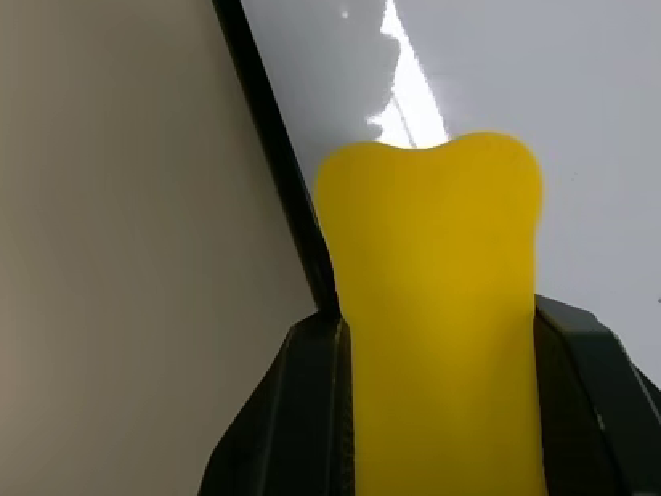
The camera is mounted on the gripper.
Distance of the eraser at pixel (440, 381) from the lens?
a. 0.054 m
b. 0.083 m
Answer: b.
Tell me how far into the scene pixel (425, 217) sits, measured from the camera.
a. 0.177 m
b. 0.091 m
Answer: b.
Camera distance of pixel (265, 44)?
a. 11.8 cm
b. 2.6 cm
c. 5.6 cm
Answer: a.
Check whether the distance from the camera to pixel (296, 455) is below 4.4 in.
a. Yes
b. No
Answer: a.
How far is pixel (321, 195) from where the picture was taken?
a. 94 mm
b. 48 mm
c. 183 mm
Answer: a.
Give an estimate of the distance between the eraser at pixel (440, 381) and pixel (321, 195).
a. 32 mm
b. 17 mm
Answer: a.
